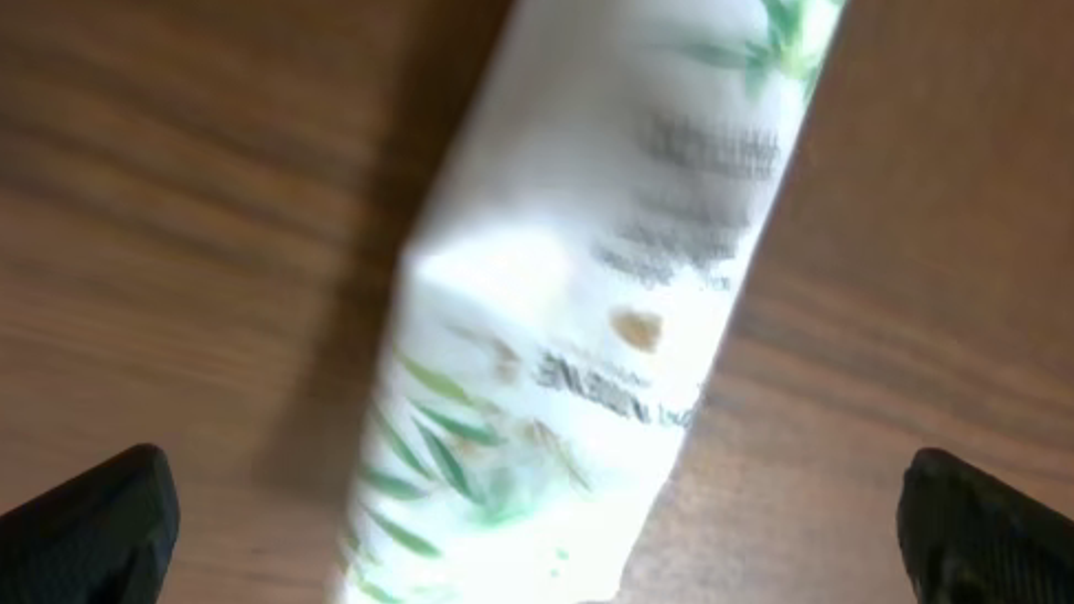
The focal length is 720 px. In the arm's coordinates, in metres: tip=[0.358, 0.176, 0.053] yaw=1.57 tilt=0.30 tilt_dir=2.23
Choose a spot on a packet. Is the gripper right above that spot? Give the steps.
Packet: at (574, 263)
Spot straight below the gripper: (477, 370)
Error right in the image ~ 0.016 m
Error up in the image ~ 0.020 m
Image right, in the arm's axes = (cos(yaw), sin(yaw)) = (cos(1.57), sin(1.57)) = (0.001, 1.000)
Image up, in the arm's axes = (-sin(yaw), cos(yaw)) = (-1.000, 0.001)
Move = error right * image right + error up * image up = 0.016 * (0.001, 1.000) + 0.020 * (-1.000, 0.001) = (-0.020, 0.016) m
New position = tip + move = (0.358, 0.176) + (-0.020, 0.016) = (0.338, 0.192) m
Length of the move = sqrt((-0.020)**2 + 0.016**2) = 0.026 m
Lined up (within 0.02 m)? 0.026 >= 0.02, so no
